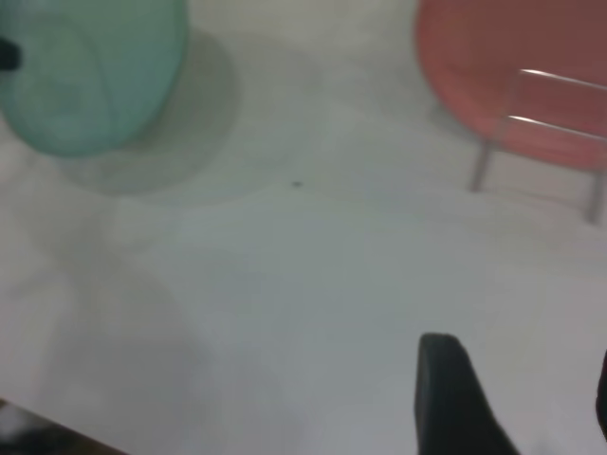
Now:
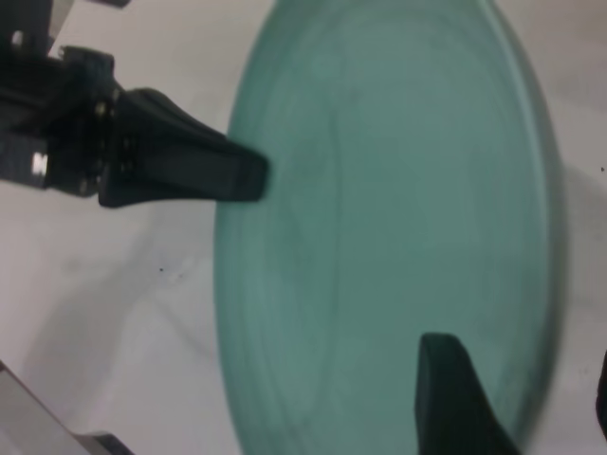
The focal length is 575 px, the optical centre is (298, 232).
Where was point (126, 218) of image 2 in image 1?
out of view
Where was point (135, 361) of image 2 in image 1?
out of view
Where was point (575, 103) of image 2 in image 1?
[351, 107]
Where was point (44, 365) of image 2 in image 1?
out of view
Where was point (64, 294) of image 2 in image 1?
out of view
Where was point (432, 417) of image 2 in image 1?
on the gripper
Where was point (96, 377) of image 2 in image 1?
out of view
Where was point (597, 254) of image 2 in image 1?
[365, 198]
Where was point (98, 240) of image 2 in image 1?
out of view
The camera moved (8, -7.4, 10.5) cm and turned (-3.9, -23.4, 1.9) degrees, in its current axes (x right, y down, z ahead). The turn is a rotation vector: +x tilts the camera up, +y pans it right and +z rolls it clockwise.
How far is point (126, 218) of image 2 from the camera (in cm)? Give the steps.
Same point in image 1: out of view, so can't triangulate
Depth by eye: about 55.7 cm
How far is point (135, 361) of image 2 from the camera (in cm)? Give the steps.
Same point in image 1: out of view, so can't triangulate
Depth by eye: about 48.3 cm
